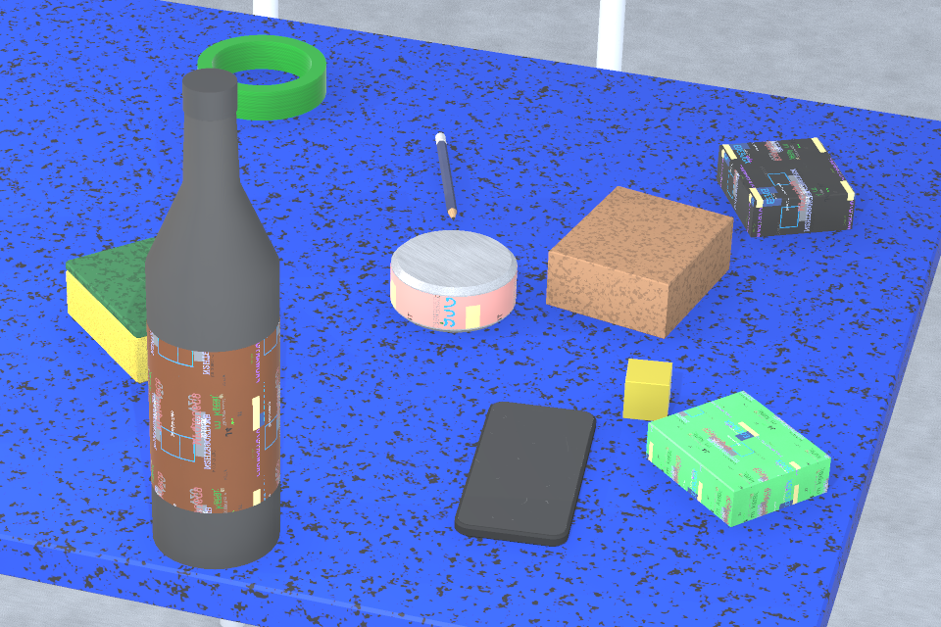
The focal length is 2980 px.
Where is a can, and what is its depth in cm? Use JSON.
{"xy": [453, 281], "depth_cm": 197.2}
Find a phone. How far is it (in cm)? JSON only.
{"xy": [526, 474], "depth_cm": 182.7}
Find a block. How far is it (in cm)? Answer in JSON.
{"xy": [647, 390], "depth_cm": 188.7}
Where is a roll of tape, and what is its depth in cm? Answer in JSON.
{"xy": [275, 59], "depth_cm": 230.6}
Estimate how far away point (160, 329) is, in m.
1.675
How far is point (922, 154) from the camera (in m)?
2.224
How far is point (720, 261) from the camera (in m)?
2.045
